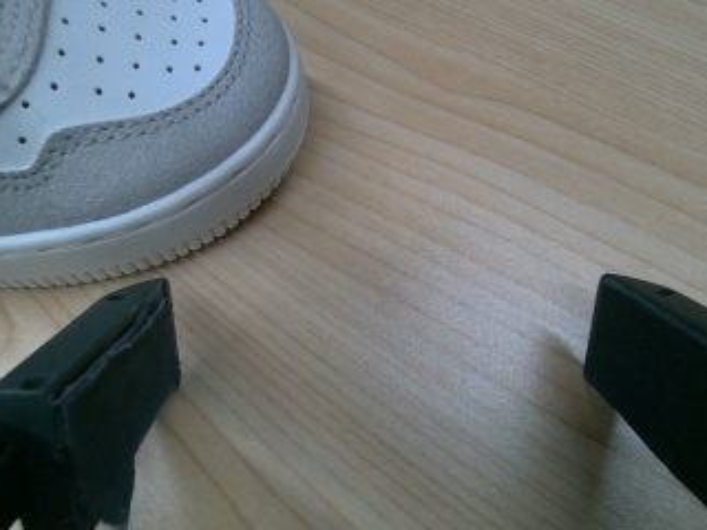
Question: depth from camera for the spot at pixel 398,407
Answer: 3.8 inches.

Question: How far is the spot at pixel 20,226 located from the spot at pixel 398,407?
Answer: 3.2 inches.

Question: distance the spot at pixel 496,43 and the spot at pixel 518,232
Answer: 2.8 inches.

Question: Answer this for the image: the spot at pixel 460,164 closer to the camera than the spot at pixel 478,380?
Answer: No.

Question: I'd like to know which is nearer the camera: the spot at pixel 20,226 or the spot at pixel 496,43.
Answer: The spot at pixel 20,226.

